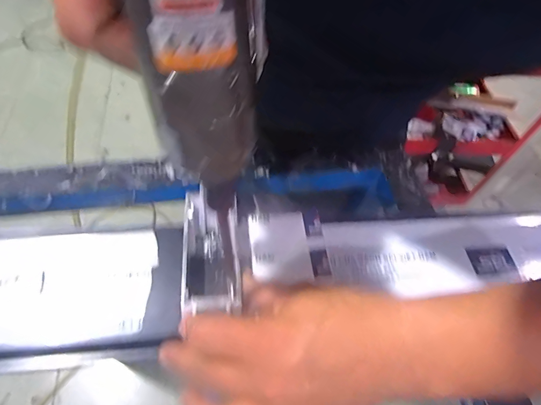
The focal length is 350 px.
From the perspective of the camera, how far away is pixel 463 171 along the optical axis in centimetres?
142.0

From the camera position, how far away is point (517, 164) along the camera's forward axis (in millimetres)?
1673

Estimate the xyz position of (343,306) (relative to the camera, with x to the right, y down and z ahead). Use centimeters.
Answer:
(4.5, 6.4, 21.2)

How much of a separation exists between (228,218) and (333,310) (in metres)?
0.15

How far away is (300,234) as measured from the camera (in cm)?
32.7

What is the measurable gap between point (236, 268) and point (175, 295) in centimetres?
5.6

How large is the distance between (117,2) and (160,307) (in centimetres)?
21.5

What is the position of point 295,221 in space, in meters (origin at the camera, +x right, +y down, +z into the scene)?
(0.025, 0.018, 0.333)

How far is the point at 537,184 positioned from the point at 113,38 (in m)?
1.96

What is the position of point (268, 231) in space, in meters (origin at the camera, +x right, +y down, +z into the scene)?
(-0.002, 0.027, 0.325)

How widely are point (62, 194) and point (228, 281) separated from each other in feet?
0.79

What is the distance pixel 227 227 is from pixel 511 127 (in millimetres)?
1132

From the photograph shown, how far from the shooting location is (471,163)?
1.43 metres

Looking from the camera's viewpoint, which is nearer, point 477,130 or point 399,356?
point 399,356

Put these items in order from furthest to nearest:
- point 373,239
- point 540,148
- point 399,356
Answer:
point 540,148
point 373,239
point 399,356

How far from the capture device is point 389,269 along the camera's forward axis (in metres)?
0.32

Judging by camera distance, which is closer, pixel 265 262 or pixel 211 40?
pixel 211 40

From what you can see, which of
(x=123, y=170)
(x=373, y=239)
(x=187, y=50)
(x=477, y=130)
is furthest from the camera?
(x=477, y=130)

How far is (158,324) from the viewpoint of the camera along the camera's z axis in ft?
0.89

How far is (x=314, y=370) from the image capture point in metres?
0.19

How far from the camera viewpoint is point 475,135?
1.10 metres

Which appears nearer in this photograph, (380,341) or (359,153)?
(380,341)

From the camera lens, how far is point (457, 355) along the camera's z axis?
0.19m
